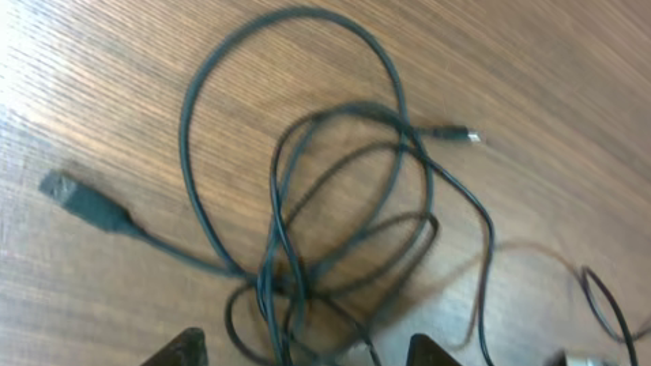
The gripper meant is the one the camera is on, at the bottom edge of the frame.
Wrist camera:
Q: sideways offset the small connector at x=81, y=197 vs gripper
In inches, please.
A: 4.2 in left, roughly.
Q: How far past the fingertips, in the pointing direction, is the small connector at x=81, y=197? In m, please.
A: 0.113 m.
